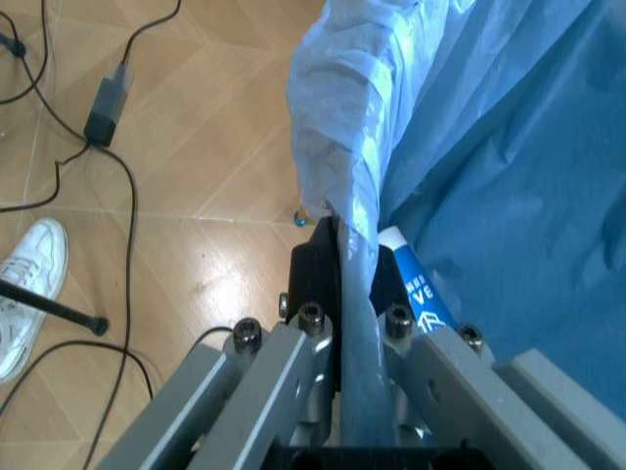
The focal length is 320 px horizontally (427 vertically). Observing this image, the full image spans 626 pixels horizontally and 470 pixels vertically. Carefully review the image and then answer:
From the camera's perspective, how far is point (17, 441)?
67.7 centimetres

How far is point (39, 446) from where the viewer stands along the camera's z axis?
2.236 ft

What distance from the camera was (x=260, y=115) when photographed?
2.959 feet

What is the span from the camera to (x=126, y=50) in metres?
0.868

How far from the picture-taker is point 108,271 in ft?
2.509

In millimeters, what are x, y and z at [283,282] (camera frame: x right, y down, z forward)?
(-73, 94, 834)

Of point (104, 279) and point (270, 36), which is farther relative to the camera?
point (270, 36)

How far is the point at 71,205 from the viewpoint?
2.548 feet

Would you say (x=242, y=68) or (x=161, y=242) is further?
(x=242, y=68)

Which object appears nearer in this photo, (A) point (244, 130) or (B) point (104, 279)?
(B) point (104, 279)

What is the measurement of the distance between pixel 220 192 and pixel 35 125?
47.4 cm

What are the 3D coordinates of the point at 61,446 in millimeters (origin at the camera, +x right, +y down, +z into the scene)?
(-549, 350, 688)

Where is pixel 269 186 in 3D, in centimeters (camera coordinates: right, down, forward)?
(-11.4, -9.9, 87.0)

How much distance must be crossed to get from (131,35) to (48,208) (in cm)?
40.9

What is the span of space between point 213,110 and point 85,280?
0.455 m

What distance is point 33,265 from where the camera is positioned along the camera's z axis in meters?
0.691

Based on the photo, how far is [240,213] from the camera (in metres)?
0.844

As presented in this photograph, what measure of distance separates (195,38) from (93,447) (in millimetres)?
822

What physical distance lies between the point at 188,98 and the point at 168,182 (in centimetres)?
19.0

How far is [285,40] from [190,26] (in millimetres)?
275

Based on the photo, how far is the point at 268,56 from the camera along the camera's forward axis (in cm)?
93.7
